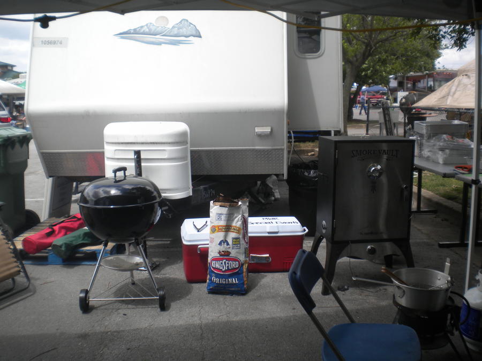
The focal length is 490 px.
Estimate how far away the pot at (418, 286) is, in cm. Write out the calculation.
Opposite edges: (393, 289), (451, 289)
Actual span ~ 30.6 cm
Span in the image = 451 - 393 = 58 px
Depth = focal length * actual span / span in the image = 490 * 30.6 / 58 = 258.5 cm
